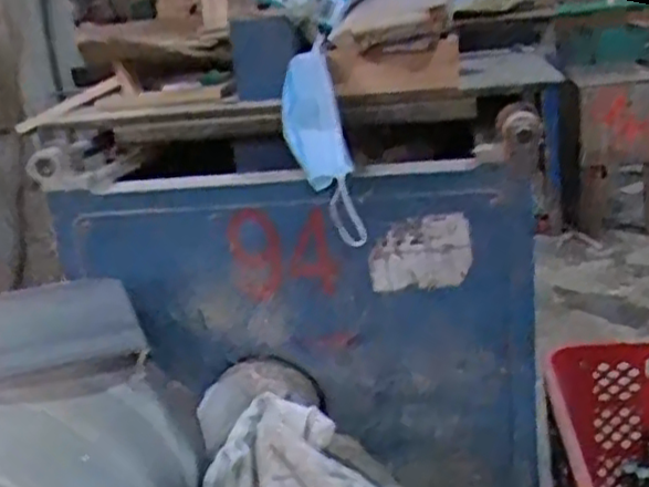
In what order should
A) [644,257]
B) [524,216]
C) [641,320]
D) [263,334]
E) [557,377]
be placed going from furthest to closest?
[644,257], [641,320], [557,377], [263,334], [524,216]

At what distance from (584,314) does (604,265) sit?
426mm

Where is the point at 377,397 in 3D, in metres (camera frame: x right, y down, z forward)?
(0.058, 0.168, 0.811)

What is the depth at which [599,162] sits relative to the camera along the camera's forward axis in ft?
8.358

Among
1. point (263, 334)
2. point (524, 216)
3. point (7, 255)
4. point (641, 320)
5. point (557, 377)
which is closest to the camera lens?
point (524, 216)

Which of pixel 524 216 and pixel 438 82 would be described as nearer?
pixel 524 216

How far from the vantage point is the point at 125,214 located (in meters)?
0.791

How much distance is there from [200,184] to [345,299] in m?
0.194

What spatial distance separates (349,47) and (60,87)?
0.707 metres

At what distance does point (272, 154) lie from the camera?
0.867 m

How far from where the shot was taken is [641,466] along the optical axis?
1.198 metres

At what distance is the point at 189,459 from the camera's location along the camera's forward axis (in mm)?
770

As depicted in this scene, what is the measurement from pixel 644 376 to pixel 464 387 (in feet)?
1.702

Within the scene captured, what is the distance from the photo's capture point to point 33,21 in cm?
121.8

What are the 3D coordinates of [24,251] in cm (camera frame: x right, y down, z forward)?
(-51.0, 1.4, 128.4)

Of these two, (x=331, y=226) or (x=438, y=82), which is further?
(x=438, y=82)

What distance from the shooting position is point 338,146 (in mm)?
729

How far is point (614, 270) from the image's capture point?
2.286 m

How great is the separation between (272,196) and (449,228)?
0.595ft

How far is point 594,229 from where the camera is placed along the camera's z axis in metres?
2.562

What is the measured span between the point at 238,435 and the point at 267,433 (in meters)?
0.028

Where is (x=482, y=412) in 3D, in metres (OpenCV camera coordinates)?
(0.170, 0.181, 0.798)

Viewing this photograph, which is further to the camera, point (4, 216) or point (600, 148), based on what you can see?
point (600, 148)
